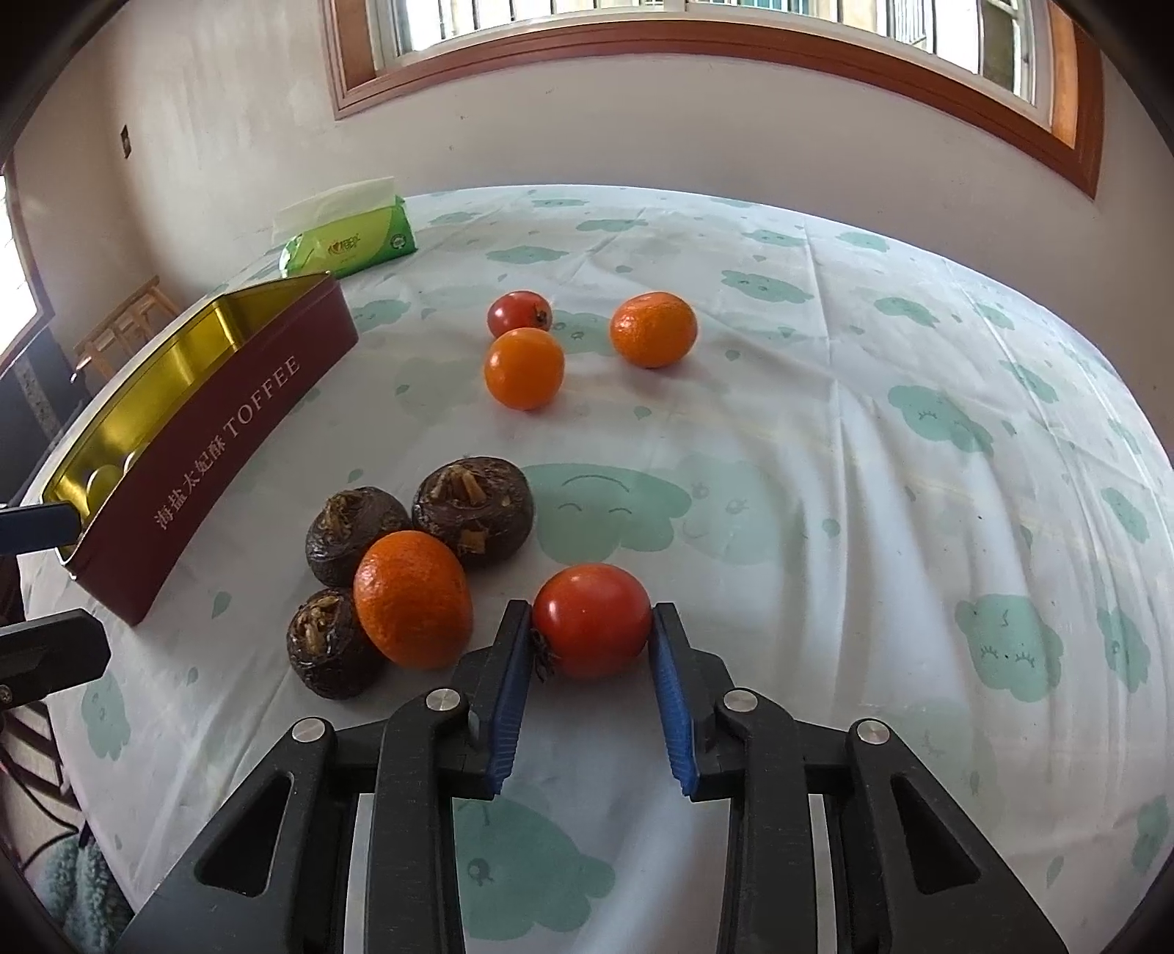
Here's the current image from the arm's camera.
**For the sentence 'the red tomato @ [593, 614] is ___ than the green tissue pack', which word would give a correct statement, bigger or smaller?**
Smaller

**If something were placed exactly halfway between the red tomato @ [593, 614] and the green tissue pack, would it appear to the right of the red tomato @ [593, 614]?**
No

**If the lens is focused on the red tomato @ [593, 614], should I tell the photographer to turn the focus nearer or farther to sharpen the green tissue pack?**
Farther

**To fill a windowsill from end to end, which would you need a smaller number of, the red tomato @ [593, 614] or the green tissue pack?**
The green tissue pack

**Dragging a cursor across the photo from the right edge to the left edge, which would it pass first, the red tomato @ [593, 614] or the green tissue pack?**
The red tomato

